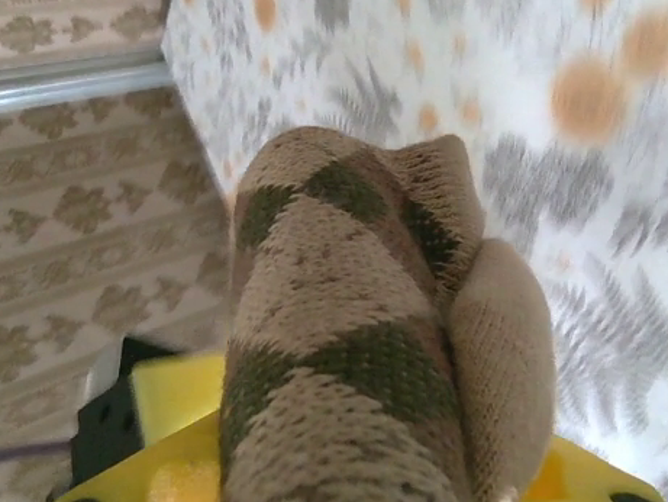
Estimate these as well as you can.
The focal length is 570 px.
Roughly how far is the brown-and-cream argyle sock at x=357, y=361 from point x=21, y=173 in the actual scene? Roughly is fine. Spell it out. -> seventy-seven centimetres
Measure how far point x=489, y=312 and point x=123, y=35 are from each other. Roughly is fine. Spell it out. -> eighty centimetres
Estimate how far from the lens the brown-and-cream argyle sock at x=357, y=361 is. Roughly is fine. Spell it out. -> six centimetres
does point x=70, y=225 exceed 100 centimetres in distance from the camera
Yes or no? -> no
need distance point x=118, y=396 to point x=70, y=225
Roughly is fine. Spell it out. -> sixty centimetres
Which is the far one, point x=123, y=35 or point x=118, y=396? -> point x=123, y=35
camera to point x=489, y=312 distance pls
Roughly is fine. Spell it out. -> seven centimetres
